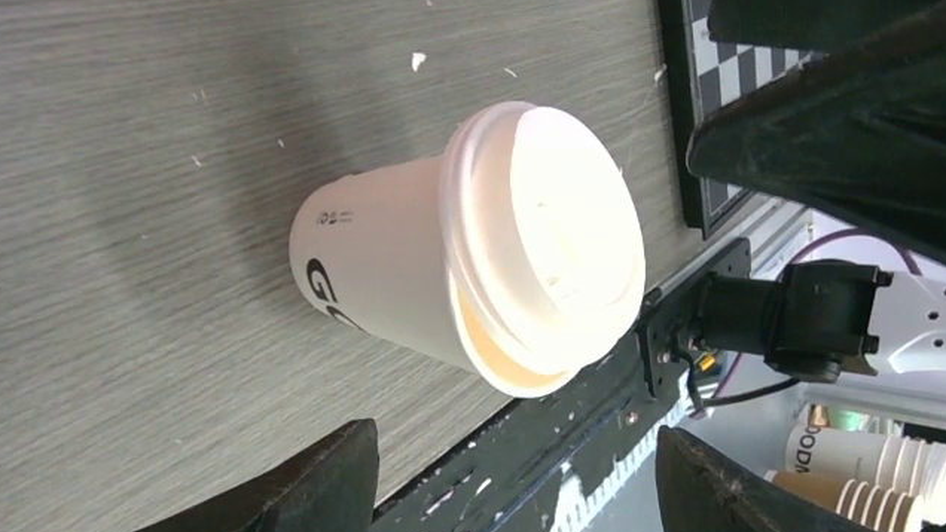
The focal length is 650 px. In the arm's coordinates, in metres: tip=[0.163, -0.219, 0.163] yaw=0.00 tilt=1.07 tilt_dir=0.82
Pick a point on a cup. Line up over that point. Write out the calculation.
Cup: pixel (466, 250)
Where the gripper would land: (210, 359)
Offset right in the image: about 0.021 m
Offset up in the image: about 0.041 m
Image right, in the arm's axes = (cos(yaw), sin(yaw)) = (cos(0.00), sin(0.00)) = (1.000, 0.000)
Image up, in the arm's axes = (-sin(yaw), cos(yaw)) = (0.000, 1.000)
Move = offset right * image right + offset up * image up = 0.021 * (1.000, 0.000) + 0.041 * (0.000, 1.000) = (0.021, 0.041) m
Goal = tip + move = (0.163, -0.219) + (0.021, 0.041) = (0.184, -0.178) m
Length of the move = sqrt(0.021^2 + 0.041^2) = 0.046 m
Lined up already (within 0.02 m)? 0.046 >= 0.02, so no
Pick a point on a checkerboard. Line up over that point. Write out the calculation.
Checkerboard: pixel (716, 72)
Where the gripper would land: (210, 359)
Offset right in the image: about 0.377 m
Offset up in the image: about 0.170 m
Image right, in the arm's axes = (cos(yaw), sin(yaw)) = (cos(0.00), sin(0.00)) = (1.000, 0.000)
Image up, in the arm's axes = (-sin(yaw), cos(yaw)) = (0.000, 1.000)
Move = offset right * image right + offset up * image up = 0.377 * (1.000, 0.000) + 0.170 * (0.000, 1.000) = (0.377, 0.170) m
Goal = tip + move = (0.163, -0.219) + (0.377, 0.170) = (0.540, -0.049) m
Length of the move = sqrt(0.377^2 + 0.170^2) = 0.414 m
Lined up already (within 0.02 m)? 0.414 >= 0.02, so no
